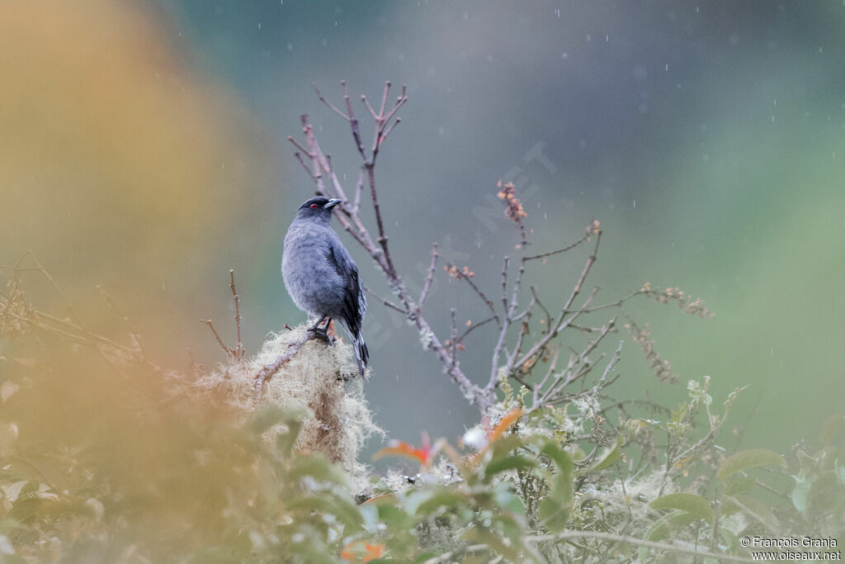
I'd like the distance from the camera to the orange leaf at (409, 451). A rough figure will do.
~99 cm.

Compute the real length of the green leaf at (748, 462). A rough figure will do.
~6 cm.

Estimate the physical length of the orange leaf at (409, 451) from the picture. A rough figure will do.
~6 cm.

